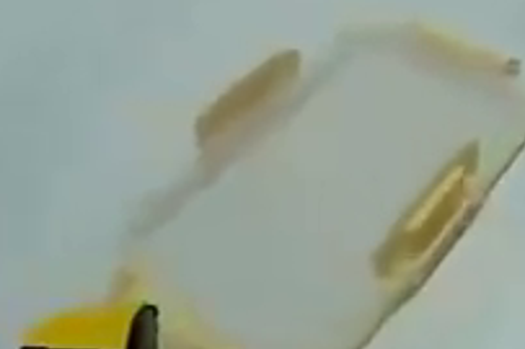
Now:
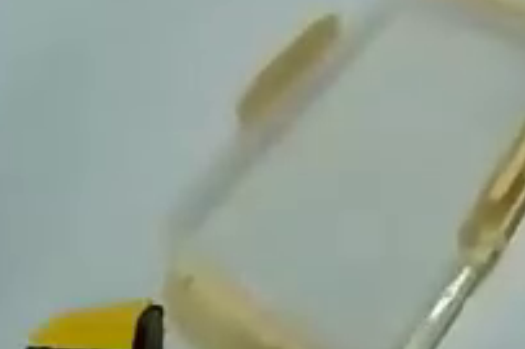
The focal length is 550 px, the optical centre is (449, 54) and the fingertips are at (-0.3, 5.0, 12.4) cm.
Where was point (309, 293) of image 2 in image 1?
[242, 303]
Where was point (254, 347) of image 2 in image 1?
[187, 347]
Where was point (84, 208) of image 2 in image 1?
[53, 210]
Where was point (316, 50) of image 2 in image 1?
[273, 82]
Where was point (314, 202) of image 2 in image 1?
[256, 222]
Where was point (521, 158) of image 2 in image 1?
[439, 196]
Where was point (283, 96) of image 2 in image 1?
[239, 123]
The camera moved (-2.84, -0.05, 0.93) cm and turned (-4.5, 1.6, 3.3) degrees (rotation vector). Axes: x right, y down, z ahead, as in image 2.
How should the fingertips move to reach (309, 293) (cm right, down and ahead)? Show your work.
Match in image 1: (242, 303)
Lens distortion: too large to triangulate
Depth by eye ≈ 17.0 cm
Right of the camera ≈ -4.8 cm
Down from the camera ≈ 8.1 cm
Offset = (right, down, depth) - fingertips = (-4.8, 8.1, 17.0) - (-0.3, 5.0, 12.4) = (-4.5, 3.1, 4.6) cm
Between the fingers? no
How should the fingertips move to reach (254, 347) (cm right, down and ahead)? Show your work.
Match in image 1: (187, 347)
Lens distortion: too large to triangulate
Depth by eye ≈ 15.5 cm
Right of the camera ≈ -6.5 cm
Down from the camera ≈ 9.7 cm
Offset = (right, down, depth) - fingertips = (-6.5, 9.7, 15.5) - (-0.3, 5.0, 12.4) = (-6.2, 4.7, 3.1) cm
Between the fingers? no
